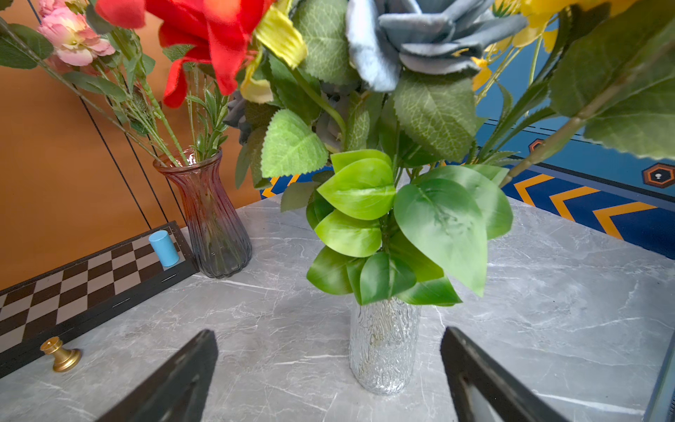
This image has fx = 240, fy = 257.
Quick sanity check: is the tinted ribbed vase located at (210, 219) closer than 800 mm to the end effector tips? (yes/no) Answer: Yes.
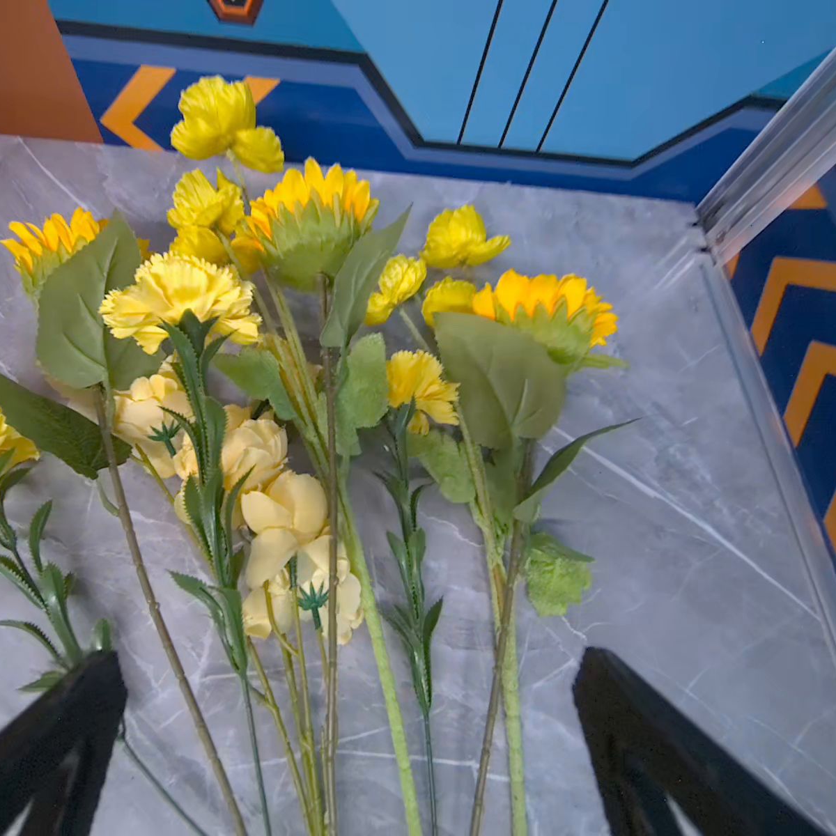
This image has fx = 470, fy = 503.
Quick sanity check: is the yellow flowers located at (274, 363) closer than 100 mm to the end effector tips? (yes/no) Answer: No.
